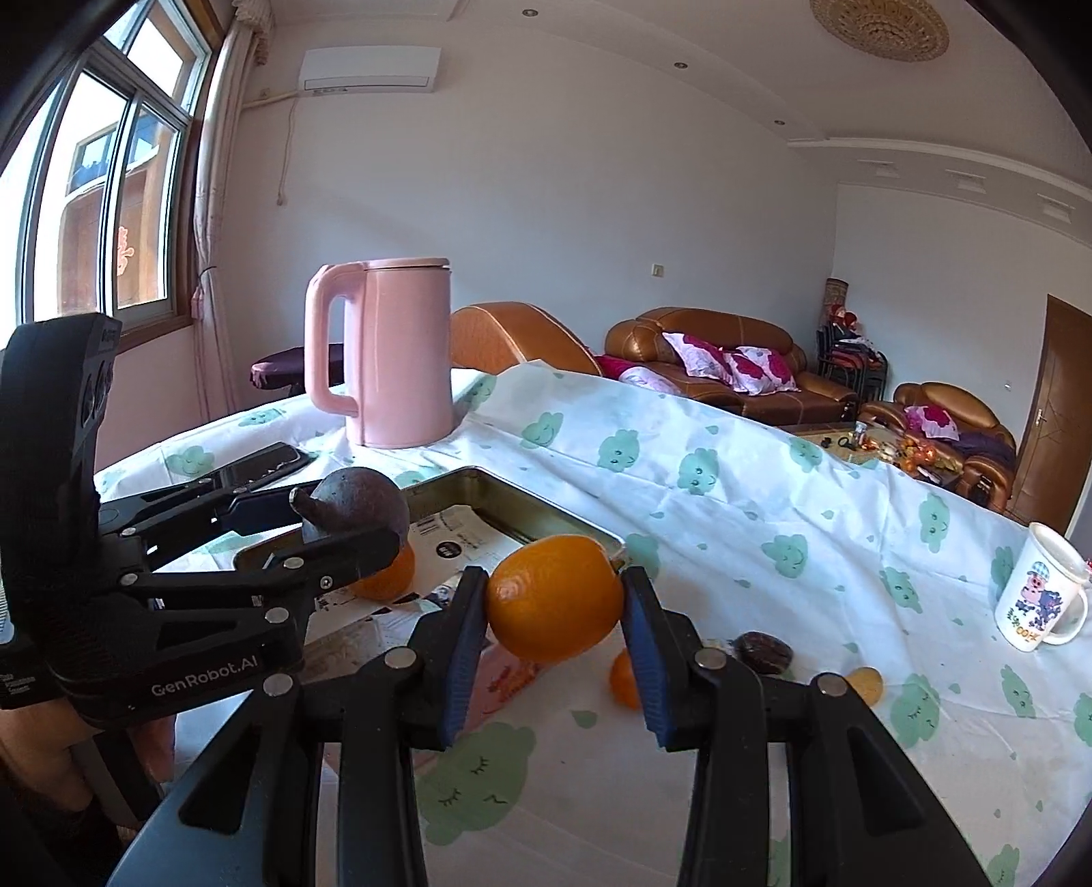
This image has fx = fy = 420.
true distance the orange fruit seen at 555,595 to the white cloth seen at 862,565 (millimeters): 341
the orange fruit seen at 555,595 physical width (millimeters): 36
the orange fruit seen at 555,595 compared to the white cloth seen at 862,565, nearer: orange fruit
